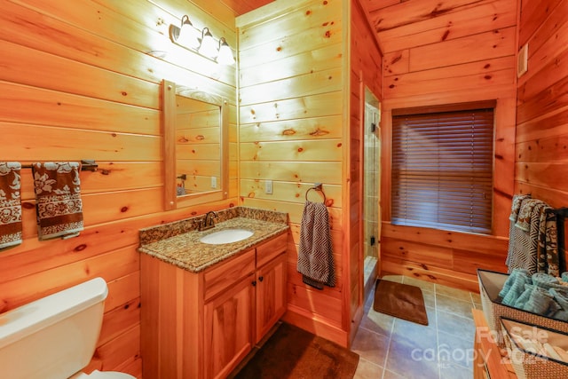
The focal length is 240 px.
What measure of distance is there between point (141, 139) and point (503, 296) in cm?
199

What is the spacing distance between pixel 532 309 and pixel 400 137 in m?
2.20

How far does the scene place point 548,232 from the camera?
4.10ft

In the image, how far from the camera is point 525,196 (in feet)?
5.36

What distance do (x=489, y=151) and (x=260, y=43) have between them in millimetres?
2415

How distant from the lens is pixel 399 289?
257 cm

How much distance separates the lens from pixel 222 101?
197 cm

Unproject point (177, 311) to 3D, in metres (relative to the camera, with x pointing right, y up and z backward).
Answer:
(-0.57, -0.66, -1.31)

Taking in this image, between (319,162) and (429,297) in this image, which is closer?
(319,162)

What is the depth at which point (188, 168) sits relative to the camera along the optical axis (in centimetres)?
174

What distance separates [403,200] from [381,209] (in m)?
0.28

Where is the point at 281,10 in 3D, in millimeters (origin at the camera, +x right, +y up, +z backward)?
(-17, 1391, -1892)

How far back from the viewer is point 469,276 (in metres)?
2.52

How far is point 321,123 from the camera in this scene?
1793 mm

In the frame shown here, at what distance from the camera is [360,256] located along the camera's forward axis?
2129 millimetres

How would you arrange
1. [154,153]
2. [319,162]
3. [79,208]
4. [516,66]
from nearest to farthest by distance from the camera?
[79,208] → [154,153] → [319,162] → [516,66]

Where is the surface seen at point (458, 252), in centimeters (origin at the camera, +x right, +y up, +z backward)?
(183, -66, -256)

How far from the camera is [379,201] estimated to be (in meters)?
2.85

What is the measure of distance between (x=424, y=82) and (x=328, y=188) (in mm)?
1768

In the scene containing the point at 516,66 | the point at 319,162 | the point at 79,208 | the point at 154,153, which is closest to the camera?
the point at 79,208

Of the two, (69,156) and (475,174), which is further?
(475,174)

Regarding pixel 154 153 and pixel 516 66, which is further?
pixel 516 66

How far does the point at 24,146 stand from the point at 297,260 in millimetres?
1695
